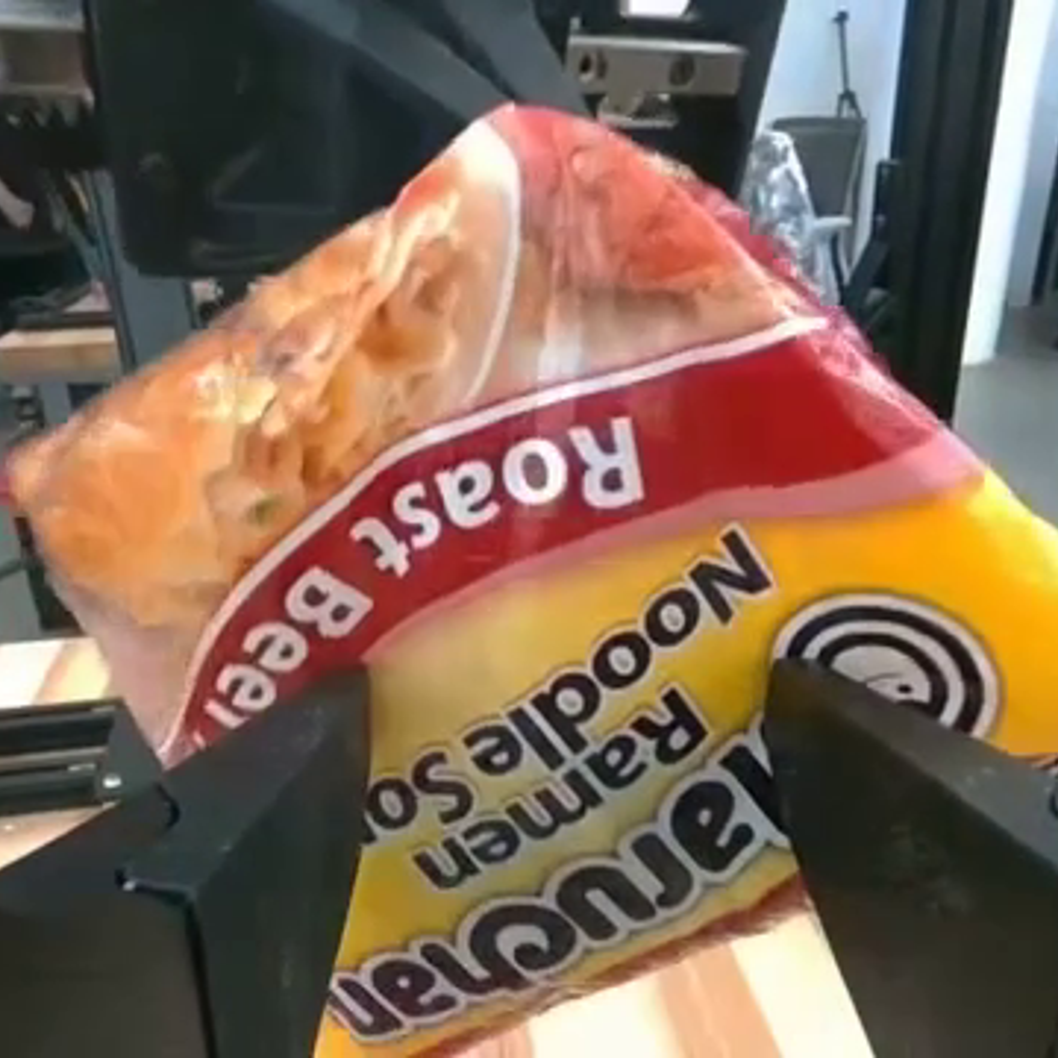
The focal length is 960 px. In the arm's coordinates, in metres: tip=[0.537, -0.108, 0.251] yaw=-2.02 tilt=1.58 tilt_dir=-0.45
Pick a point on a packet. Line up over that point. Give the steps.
Packet: at (533, 468)
Spot straight below the gripper: (585, 704)
Offset right in the picture ≈ -0.005 m
Offset up in the picture ≈ -0.002 m
Picture right, in the arm's axes = (cos(yaw), sin(yaw)) = (cos(-2.02), sin(-2.02)) = (-0.434, -0.901)
Picture up, in the arm's axes = (-sin(yaw), cos(yaw)) = (0.901, -0.434)
Move = offset right × picture right + offset up × picture up = -0.005 × (-0.434, -0.901) + (-0.002) × (0.901, -0.434) = (0.000, 0.005) m
Target = tip + move = (0.537, -0.108) + (0.000, 0.005) = (0.537, -0.103) m
Length of the move = √(0.000² + 0.005²) = 0.005 m
Lined up to begin with (within 0.02 m)? 0.005 < 0.02, so yes
